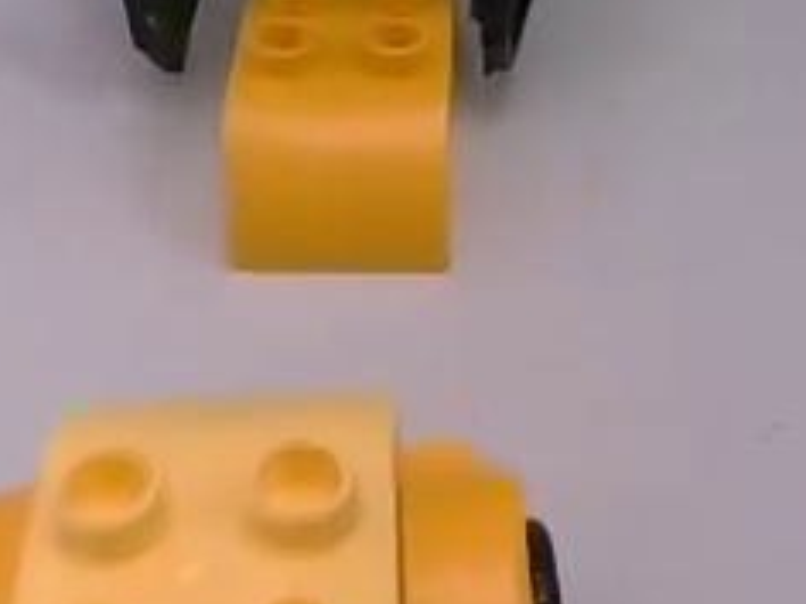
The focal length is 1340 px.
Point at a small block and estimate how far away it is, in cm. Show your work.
Location: (339, 151)
Edges: (223, 117), (449, 117)
Size in the image = 449 - 223 = 226 px
Actual size ~ 3.1 cm
Depth = focal length * actual size / size in the image = 1340 * 3.1 / 226 = 18.4 cm
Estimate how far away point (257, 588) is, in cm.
11.1
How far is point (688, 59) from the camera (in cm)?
22.7
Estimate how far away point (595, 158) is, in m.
0.209
